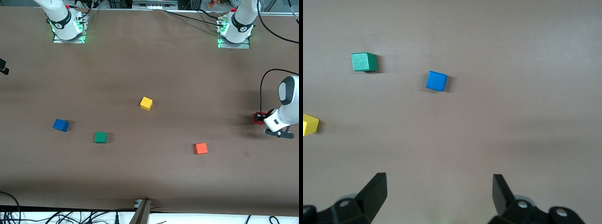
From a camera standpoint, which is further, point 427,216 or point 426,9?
point 427,216

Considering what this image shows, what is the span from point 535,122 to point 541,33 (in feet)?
0.871

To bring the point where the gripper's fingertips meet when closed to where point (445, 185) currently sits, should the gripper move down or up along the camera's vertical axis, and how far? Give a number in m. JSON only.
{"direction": "down", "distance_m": 0.191}

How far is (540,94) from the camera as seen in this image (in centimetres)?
55.3

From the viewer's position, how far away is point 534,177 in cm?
60.1

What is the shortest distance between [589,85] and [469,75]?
1.189 ft

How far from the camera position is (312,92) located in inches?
23.13

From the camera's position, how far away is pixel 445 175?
61.5 centimetres

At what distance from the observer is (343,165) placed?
0.628m

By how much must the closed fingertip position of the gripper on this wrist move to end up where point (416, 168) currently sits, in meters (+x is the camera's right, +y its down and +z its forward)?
(-0.118, 0.130, 0.452)

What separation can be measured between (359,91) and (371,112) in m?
0.078

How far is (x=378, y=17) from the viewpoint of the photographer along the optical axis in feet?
1.766

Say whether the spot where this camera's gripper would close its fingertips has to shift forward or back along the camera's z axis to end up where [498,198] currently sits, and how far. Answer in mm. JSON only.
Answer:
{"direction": "back", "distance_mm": 33}

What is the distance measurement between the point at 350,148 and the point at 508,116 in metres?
0.541

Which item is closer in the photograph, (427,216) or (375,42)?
(375,42)

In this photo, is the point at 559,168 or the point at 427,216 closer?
the point at 559,168

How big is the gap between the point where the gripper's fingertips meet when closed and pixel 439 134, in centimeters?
42.9

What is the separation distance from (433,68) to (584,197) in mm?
660

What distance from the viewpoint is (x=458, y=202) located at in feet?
2.070

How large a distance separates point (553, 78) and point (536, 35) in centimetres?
13.9

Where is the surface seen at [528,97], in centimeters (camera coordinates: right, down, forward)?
(23.1, -4.6, 55.7)

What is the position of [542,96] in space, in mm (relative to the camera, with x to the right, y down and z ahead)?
(273, -49, 554)

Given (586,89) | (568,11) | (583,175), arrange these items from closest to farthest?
(568,11), (586,89), (583,175)

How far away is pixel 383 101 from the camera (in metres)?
0.582

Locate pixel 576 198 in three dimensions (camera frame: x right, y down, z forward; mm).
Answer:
(417, 293, 606)

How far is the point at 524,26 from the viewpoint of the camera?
0.523 m

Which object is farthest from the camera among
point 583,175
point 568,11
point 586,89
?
point 583,175
